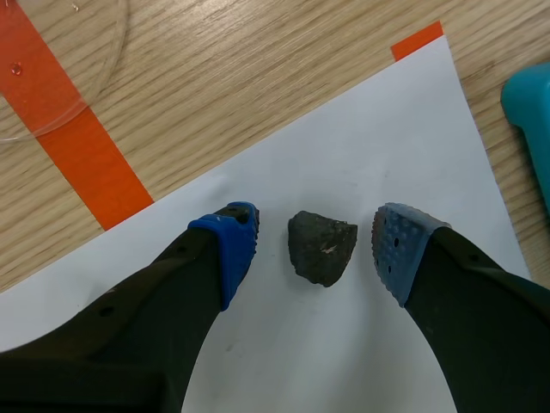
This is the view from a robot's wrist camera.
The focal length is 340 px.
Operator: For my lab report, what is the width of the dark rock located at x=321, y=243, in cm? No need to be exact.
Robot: 2 cm
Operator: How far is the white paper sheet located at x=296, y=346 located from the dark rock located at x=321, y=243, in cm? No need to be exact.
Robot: 5 cm
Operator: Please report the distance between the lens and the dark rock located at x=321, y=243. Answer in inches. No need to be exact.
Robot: 4 in
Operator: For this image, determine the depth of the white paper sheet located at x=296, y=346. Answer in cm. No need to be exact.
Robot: 14 cm
